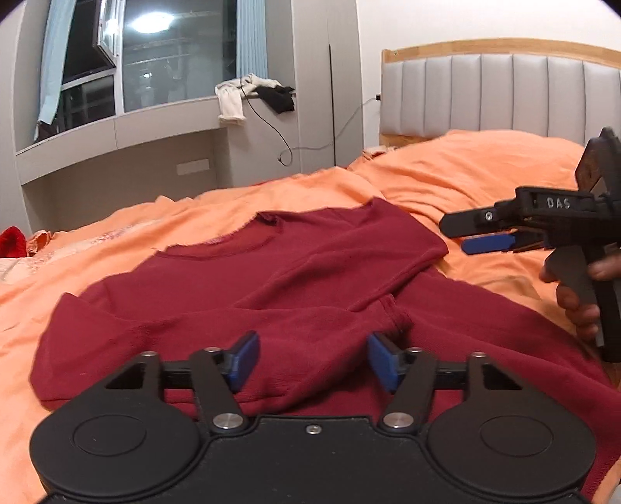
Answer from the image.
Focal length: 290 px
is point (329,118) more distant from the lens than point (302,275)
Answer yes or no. yes
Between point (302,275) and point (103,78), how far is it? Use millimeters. approx. 2583 millimeters
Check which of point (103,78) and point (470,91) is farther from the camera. point (103,78)
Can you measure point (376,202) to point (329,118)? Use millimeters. approx. 1714 millimeters
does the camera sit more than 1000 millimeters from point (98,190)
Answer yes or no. yes
